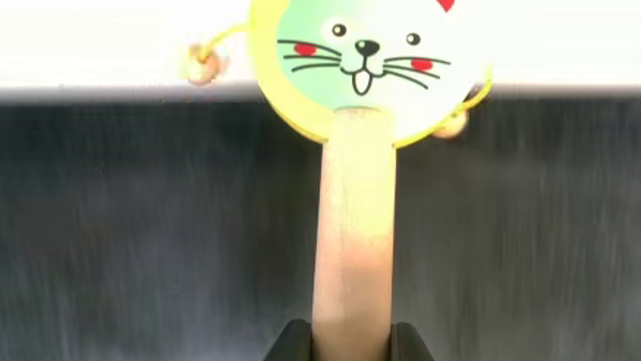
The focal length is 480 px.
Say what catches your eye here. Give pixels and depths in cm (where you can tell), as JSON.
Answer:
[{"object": "rattle drum", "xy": [352, 40], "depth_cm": 10.8}, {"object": "little wooden bead", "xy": [194, 63]}]

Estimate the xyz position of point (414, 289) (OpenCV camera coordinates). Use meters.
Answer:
(0.048, 0.055, 0.241)

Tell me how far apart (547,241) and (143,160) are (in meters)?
0.214

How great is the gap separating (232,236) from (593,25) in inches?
9.55

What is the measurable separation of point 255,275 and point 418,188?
9.4cm

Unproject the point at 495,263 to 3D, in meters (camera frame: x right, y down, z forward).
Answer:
(0.092, 0.044, 0.247)

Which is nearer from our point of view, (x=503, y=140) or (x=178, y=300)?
(x=178, y=300)

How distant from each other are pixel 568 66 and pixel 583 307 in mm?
138

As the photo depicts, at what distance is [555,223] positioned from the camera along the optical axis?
255 mm

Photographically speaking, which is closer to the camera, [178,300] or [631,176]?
[178,300]

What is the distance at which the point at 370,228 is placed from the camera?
0.312ft

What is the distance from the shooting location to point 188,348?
22.5 centimetres

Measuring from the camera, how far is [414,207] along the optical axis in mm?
249

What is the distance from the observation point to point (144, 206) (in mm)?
235

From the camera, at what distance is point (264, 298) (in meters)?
0.233

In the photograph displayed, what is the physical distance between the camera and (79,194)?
0.233 metres

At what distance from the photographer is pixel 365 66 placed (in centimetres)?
10.7

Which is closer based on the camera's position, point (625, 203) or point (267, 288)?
point (267, 288)
